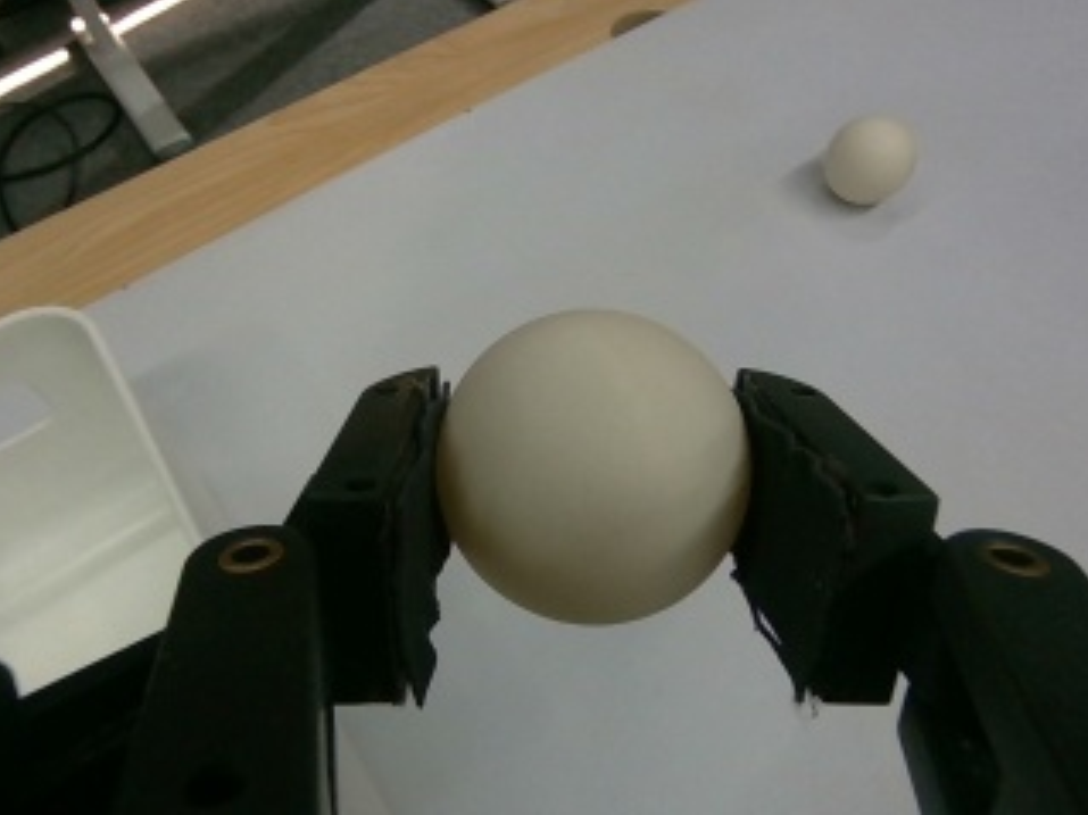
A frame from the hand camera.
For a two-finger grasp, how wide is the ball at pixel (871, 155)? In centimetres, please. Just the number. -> 4
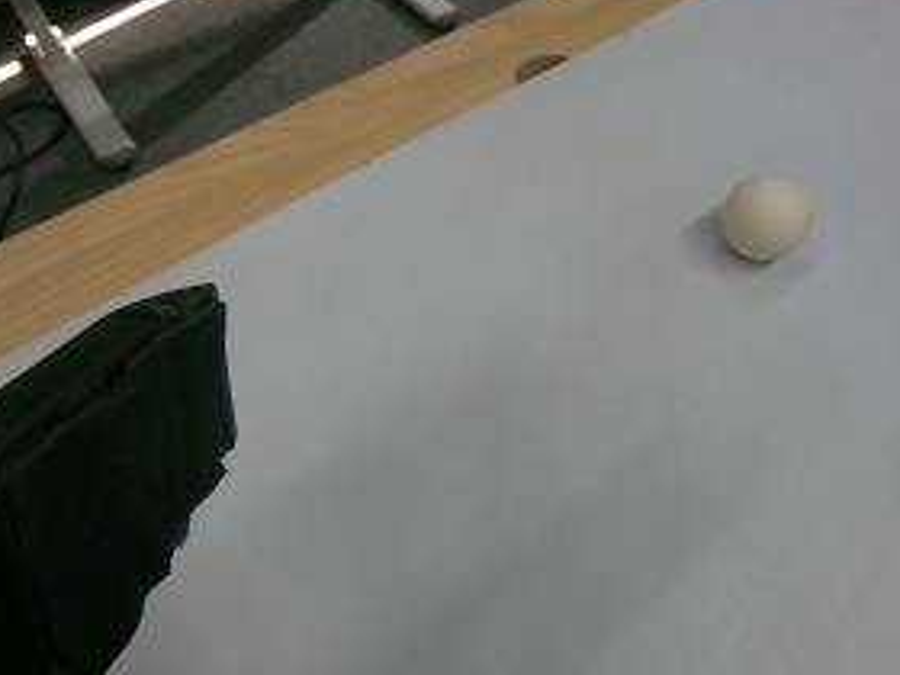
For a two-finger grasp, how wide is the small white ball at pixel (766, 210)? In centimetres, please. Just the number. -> 4
